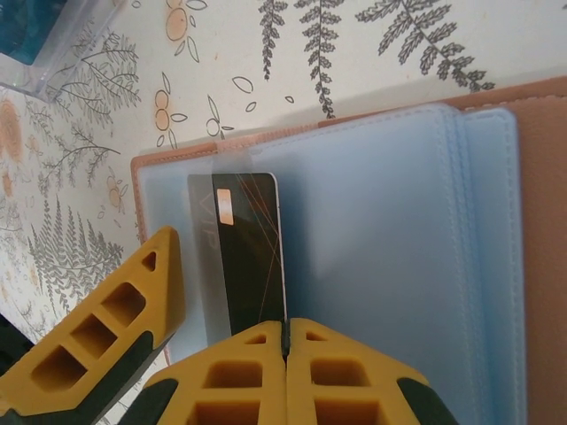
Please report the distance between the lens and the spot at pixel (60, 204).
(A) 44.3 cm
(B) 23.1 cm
B

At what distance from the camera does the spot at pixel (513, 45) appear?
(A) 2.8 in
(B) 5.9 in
A

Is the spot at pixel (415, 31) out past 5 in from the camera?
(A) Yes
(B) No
B

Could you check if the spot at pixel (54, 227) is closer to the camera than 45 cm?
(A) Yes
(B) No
A

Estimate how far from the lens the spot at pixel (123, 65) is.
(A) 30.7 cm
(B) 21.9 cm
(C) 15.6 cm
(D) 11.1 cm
C

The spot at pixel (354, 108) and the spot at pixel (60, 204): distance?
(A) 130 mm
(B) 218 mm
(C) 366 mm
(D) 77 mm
B

